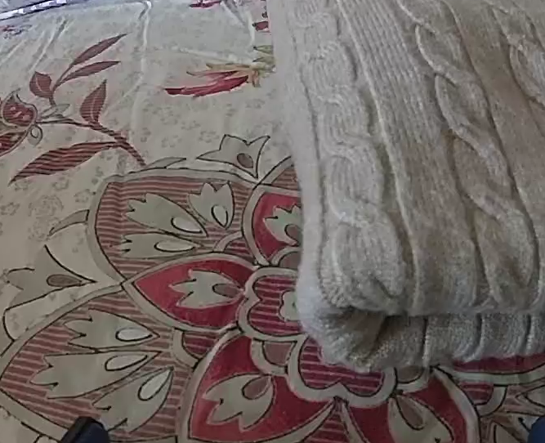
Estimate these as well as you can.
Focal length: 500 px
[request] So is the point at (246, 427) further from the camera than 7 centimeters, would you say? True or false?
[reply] True.
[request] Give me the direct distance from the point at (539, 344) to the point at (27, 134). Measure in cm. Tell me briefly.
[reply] From the point at (539, 344) to the point at (27, 134) it is 21.2 centimeters.
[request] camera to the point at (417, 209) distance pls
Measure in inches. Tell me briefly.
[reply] The point at (417, 209) appears at a camera distance of 3.6 inches.
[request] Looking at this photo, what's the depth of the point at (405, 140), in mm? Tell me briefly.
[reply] The point at (405, 140) is at a depth of 102 millimeters.
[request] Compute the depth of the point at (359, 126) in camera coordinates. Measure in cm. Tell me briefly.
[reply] Looking through the camera, the point at (359, 126) is about 10.6 centimeters away.
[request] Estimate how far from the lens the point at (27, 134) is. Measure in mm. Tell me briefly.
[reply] The point at (27, 134) has a depth from the camera of 205 millimeters.
